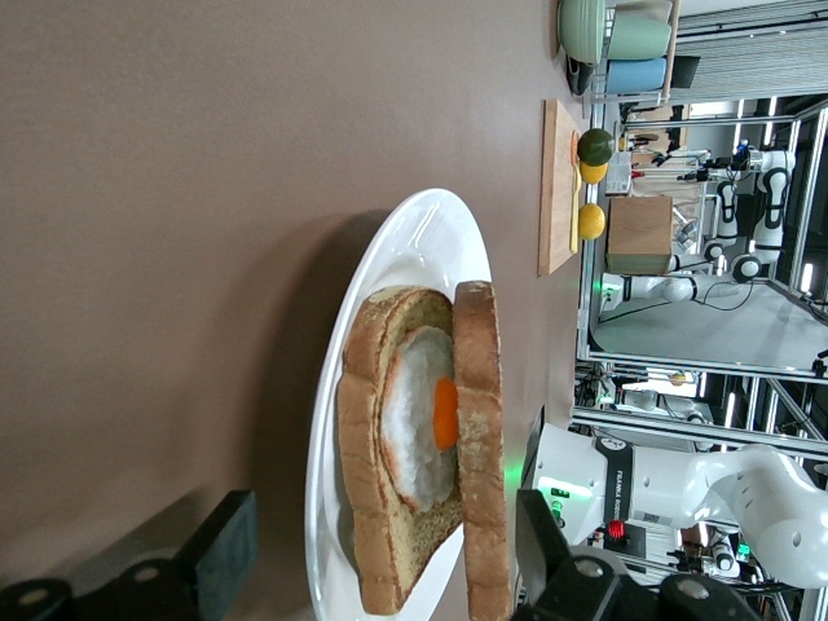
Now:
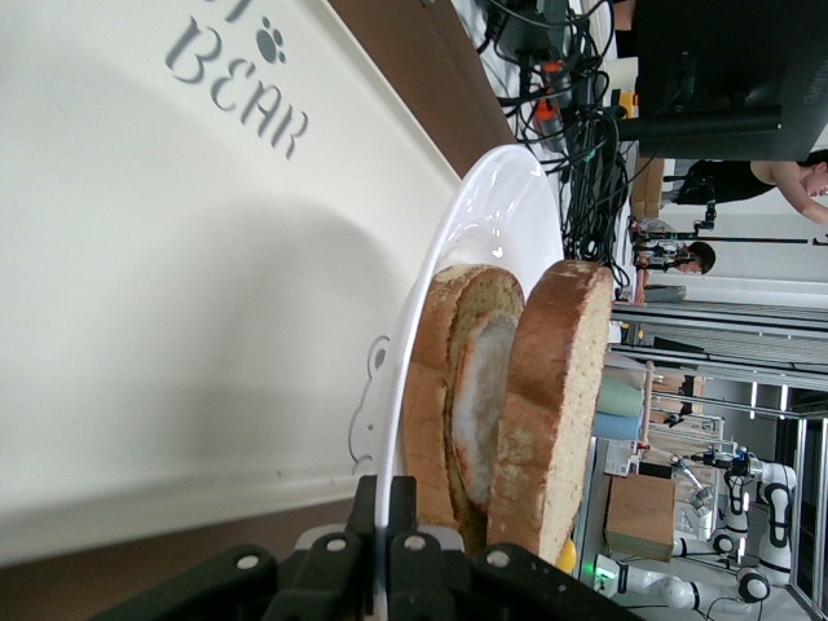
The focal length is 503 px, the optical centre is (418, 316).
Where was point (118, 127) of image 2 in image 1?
out of view
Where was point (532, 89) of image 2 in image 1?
out of view
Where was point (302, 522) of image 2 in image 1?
out of view
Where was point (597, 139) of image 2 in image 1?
out of view
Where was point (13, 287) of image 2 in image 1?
out of view
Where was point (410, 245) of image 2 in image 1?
out of view
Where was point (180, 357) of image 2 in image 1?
out of view
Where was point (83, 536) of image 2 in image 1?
out of view
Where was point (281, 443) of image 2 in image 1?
out of view
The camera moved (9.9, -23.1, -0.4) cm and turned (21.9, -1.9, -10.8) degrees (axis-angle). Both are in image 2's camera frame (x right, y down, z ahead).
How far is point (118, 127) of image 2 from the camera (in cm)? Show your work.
Same point in image 1: out of view, so can't triangulate
Estimated depth: about 17.9 cm
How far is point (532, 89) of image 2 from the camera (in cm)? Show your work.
Same point in image 1: out of view, so can't triangulate
Estimated depth: about 62.1 cm
